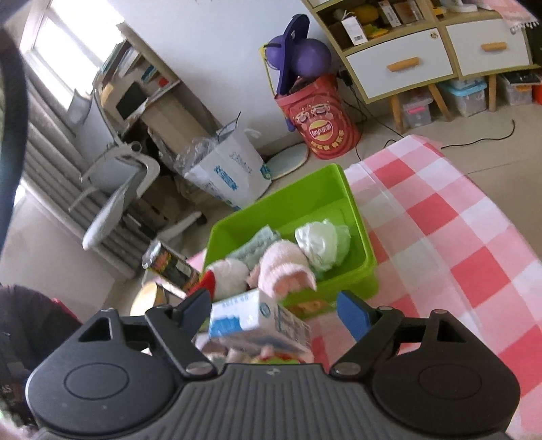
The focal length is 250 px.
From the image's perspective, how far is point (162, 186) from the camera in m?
1.70

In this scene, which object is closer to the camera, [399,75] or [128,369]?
[128,369]

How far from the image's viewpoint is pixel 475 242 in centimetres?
21.6

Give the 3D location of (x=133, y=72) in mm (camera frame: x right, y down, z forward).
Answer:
(-867, -1017, 1153)

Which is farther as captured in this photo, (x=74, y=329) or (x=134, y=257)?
(x=134, y=257)

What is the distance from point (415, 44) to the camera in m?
0.54

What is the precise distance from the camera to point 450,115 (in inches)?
28.87

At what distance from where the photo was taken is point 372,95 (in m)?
0.75

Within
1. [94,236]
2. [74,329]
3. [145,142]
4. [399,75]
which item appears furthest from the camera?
[145,142]

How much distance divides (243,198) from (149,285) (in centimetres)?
85.1

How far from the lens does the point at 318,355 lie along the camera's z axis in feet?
0.84

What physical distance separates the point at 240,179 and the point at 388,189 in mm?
867

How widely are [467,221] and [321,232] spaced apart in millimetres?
184

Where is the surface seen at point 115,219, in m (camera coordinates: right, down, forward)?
(-0.697, -0.071, 0.962)

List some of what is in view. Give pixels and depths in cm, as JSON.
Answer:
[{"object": "white-and-blue cardboard carton", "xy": [261, 325], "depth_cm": 20.5}, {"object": "pink knitted sock", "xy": [284, 267], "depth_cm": 25.0}, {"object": "green plastic bin", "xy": [356, 217], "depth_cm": 26.3}, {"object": "pink-checked bench", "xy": [440, 237], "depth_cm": 25.0}]

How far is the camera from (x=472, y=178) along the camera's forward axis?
1.853ft

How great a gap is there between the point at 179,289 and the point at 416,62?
0.93 meters

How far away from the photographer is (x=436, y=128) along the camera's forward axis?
0.76 metres
